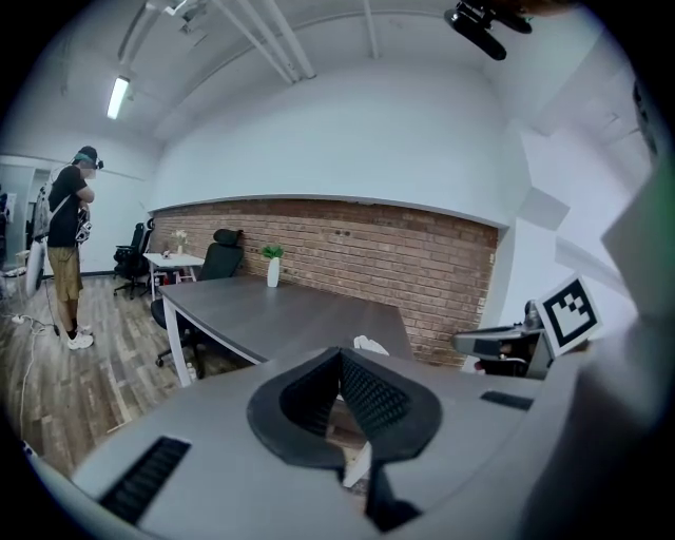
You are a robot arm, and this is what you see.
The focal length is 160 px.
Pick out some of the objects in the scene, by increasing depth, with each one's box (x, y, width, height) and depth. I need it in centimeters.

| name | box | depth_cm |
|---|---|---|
| crumpled white cloth | [353, 335, 36, 20] | 46.2 |
| white vase with plant | [262, 246, 22, 41] | 101.5 |
| black office chair | [151, 229, 93, 150] | 126.9 |

